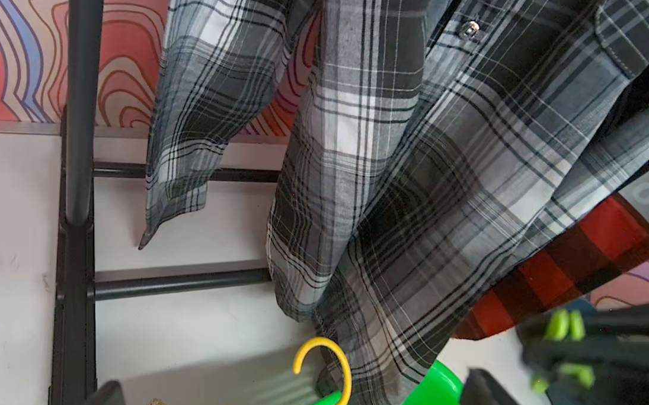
The spot at pixel x=172, y=256 is how far from the spot at pixel x=245, y=267? Use centimetres. -> 9.6
Which is the closer of the two, the spot at pixel x=203, y=378 or the spot at pixel x=278, y=7? -> spot at pixel x=278, y=7
What distance separates the spot at pixel x=278, y=7 from the spot at pixel x=120, y=402? Use centimetres. -> 31.3
Work out whether the spot at pixel x=60, y=362 or the spot at pixel x=557, y=270 is the more distant one. -> spot at pixel x=557, y=270
distance from camera to the spot at pixel x=245, y=267? Use centimetres. -> 52.9
